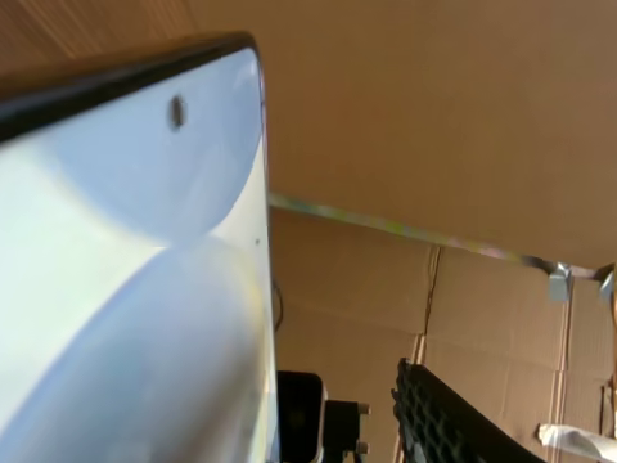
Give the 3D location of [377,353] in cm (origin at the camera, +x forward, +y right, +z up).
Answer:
(90.7, 14.9, -26.3)

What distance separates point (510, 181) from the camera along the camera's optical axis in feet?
2.120

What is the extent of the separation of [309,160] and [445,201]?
0.848 ft

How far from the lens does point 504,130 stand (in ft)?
1.755

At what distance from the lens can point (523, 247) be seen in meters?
0.870

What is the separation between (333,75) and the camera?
19.87 inches

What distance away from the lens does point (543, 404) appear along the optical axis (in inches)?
34.11

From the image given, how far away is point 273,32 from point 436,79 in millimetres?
190

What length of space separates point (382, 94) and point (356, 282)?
51.4 cm

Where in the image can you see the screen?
[72,283]

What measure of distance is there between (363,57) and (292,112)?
0.161m

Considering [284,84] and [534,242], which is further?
[534,242]

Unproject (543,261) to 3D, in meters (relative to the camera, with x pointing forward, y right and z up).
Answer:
(0.941, 0.528, -0.068)

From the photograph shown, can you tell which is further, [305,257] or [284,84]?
[305,257]

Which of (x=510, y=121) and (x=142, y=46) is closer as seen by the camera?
(x=142, y=46)

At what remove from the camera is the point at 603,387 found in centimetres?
86.7

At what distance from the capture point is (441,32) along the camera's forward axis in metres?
0.413

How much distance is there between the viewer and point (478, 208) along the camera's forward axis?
75.5 cm
